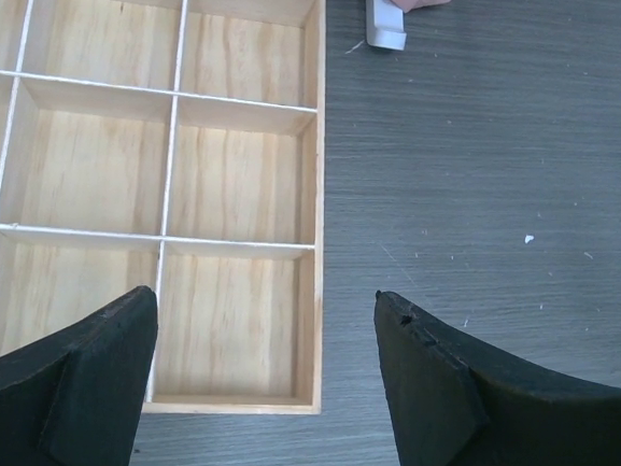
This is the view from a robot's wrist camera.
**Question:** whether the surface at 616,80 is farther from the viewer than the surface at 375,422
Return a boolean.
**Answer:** true

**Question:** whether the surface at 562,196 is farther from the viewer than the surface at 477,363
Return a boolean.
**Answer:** true

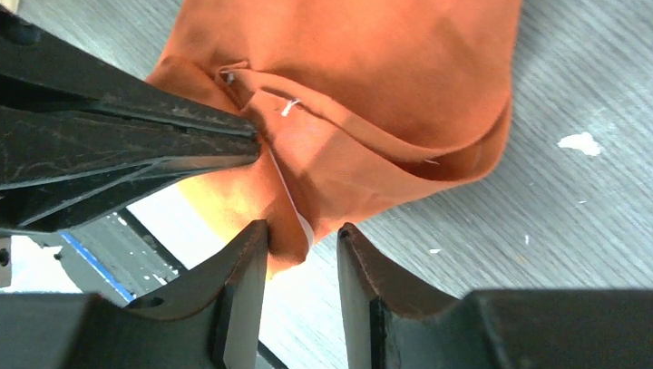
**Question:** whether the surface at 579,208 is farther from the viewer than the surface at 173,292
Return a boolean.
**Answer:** true

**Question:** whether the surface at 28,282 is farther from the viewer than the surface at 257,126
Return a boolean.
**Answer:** true

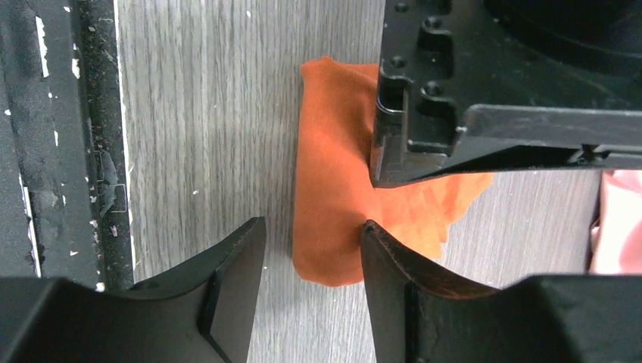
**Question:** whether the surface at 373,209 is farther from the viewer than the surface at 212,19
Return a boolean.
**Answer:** true

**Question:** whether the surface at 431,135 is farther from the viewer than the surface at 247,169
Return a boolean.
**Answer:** false

